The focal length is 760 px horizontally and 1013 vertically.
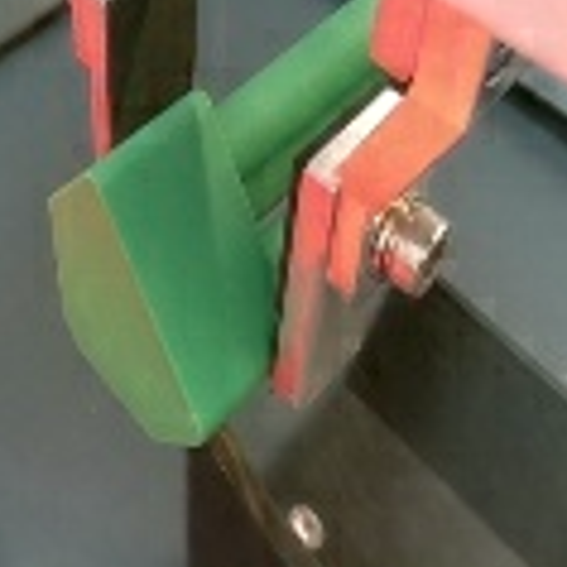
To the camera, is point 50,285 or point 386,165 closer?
point 386,165

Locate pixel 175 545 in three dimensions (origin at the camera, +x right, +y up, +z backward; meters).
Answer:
(-0.035, -0.065, -0.241)

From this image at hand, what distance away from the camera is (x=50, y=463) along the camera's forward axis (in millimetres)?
251

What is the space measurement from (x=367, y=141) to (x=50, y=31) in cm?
29.7

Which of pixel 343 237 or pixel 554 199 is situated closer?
pixel 343 237

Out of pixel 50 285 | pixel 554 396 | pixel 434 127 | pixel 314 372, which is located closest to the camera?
pixel 434 127

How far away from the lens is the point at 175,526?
0.802ft

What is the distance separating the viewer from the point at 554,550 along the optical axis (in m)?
0.24

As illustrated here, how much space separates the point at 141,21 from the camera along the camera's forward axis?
0.13m

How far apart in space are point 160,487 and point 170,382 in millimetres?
132

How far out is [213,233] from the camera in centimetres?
13.2

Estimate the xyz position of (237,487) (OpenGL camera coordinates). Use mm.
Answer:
(-11, -38, -182)

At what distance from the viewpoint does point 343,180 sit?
0.360ft

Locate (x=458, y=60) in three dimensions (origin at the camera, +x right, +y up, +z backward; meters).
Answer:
(0.020, 0.019, -0.096)

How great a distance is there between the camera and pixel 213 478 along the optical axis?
0.616ft

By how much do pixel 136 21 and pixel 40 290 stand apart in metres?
0.17

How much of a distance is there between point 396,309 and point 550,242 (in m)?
0.09

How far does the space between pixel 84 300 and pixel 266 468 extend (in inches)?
5.13

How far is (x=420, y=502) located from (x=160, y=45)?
157 mm

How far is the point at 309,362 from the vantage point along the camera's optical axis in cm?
13.0

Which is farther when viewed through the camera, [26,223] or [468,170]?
[468,170]

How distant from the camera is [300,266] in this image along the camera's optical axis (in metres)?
0.12

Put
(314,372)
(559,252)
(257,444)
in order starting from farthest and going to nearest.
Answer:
(559,252) > (257,444) > (314,372)
